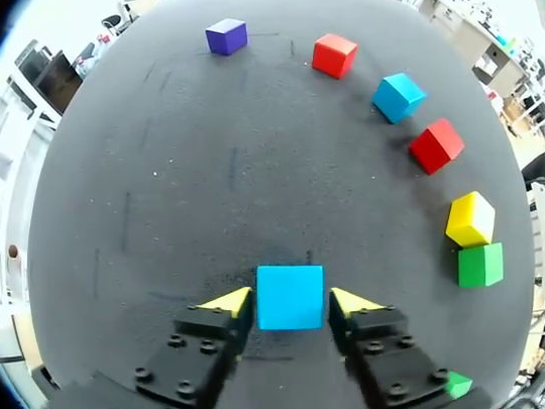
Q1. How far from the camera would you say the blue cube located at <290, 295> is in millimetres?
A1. Roughly 89 millimeters.

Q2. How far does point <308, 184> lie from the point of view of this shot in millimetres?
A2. Roughly 135 millimeters.

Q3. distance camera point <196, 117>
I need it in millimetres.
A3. Roughly 154 millimeters.

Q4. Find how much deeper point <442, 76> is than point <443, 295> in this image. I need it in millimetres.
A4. Roughly 71 millimeters.

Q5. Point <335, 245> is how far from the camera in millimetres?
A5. Roughly 124 millimeters.

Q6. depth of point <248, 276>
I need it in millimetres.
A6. Roughly 120 millimeters.

